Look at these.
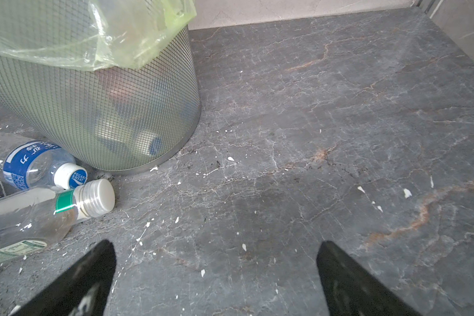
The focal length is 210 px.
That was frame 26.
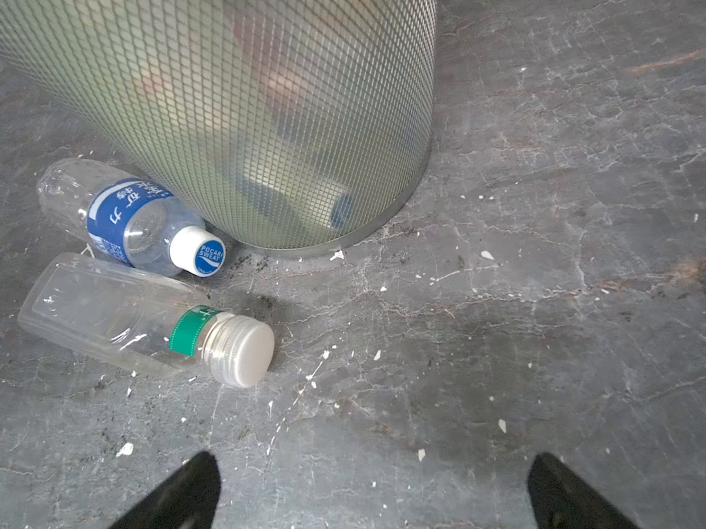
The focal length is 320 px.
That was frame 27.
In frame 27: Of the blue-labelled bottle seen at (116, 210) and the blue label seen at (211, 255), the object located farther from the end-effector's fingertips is the blue-labelled bottle.
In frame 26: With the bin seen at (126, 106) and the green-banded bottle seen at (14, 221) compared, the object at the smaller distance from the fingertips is the bin.
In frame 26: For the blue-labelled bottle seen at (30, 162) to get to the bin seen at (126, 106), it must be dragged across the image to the right.
